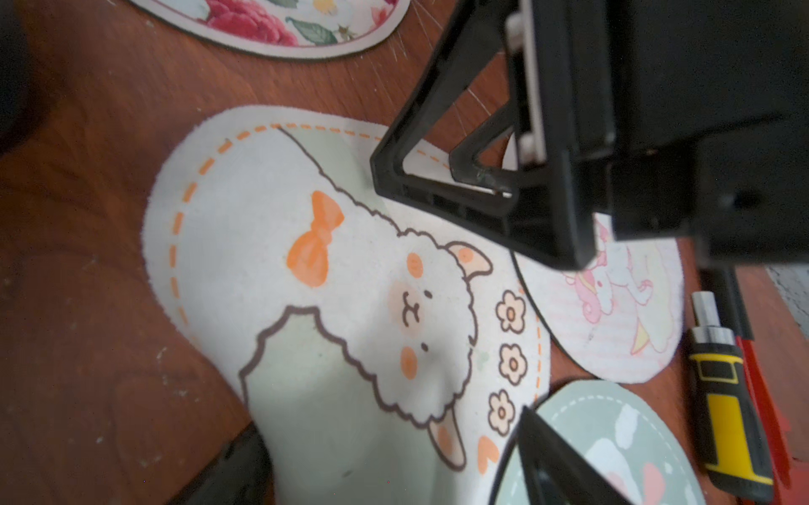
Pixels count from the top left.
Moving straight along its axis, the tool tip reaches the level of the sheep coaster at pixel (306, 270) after 0.027 m.
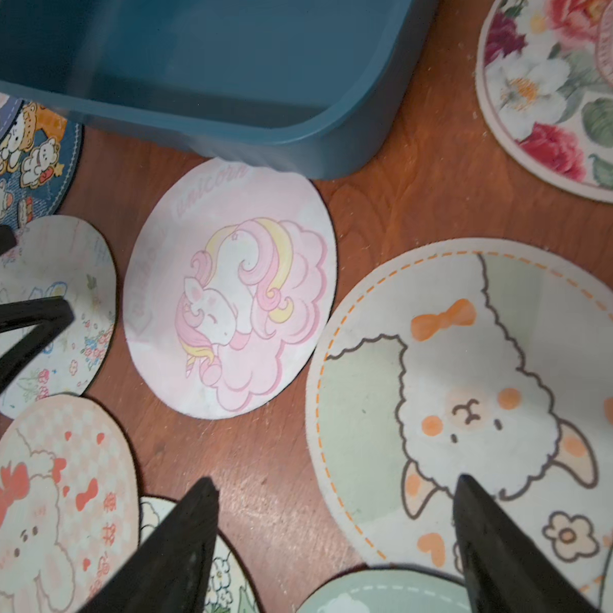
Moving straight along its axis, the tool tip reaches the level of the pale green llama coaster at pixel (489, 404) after 0.074 m.
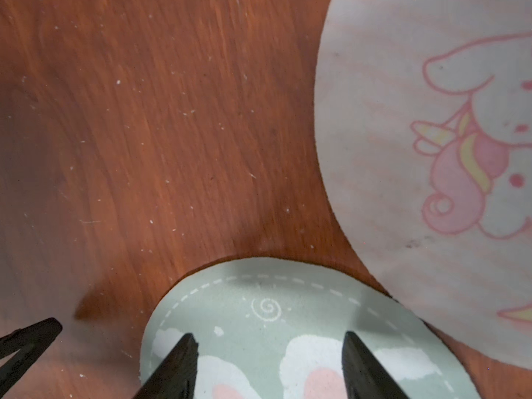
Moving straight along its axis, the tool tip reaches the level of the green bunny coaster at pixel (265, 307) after 0.023 m.
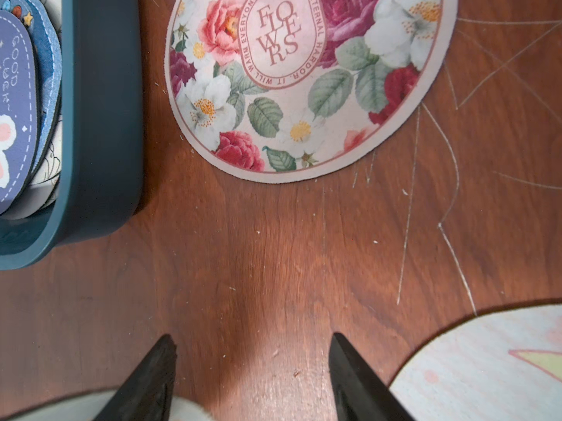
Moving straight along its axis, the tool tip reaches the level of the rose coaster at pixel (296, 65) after 0.114 m.
